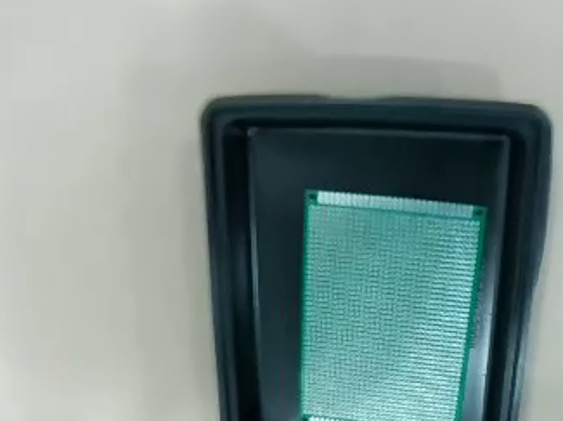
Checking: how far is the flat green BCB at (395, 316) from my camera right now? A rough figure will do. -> Approximately 0.28 metres.
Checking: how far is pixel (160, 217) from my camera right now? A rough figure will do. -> Approximately 0.30 metres.
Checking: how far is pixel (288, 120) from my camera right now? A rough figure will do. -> Approximately 0.25 metres.
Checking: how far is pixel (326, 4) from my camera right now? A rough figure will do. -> Approximately 0.26 metres.
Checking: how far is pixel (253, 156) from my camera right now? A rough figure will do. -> Approximately 0.28 metres.
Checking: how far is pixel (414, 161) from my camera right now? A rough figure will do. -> Approximately 0.26 metres.
